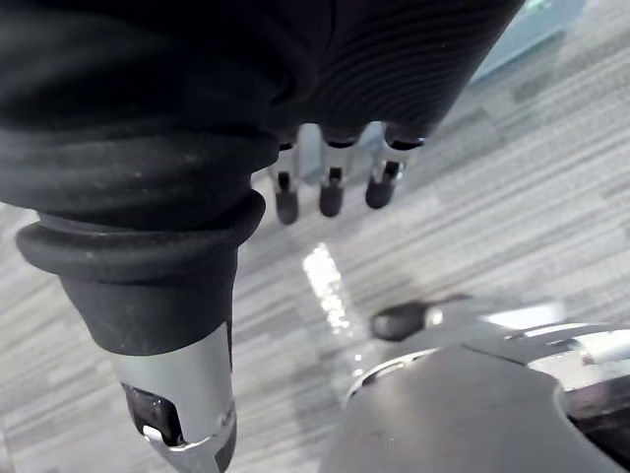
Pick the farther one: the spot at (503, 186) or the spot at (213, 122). The spot at (503, 186).
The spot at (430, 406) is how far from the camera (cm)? 18.5 centimetres.
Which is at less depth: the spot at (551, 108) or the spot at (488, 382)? The spot at (488, 382).
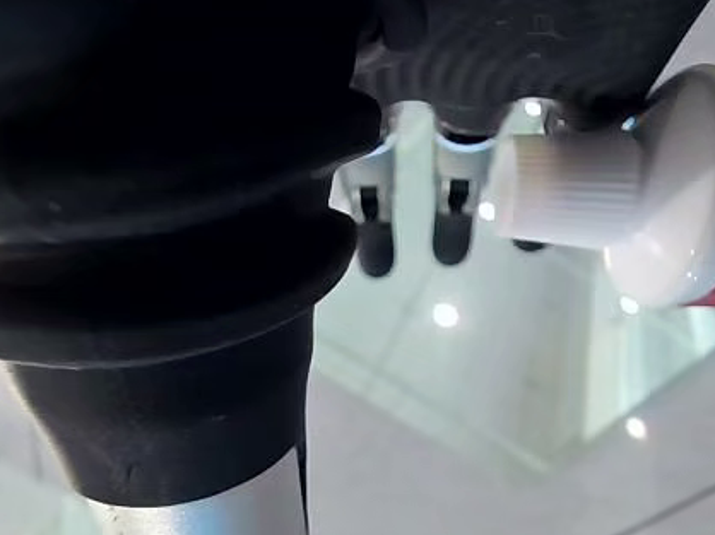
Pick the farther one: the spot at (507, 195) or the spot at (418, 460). The spot at (418, 460).
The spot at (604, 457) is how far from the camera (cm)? 74.9 centimetres.
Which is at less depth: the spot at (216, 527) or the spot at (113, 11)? The spot at (113, 11).
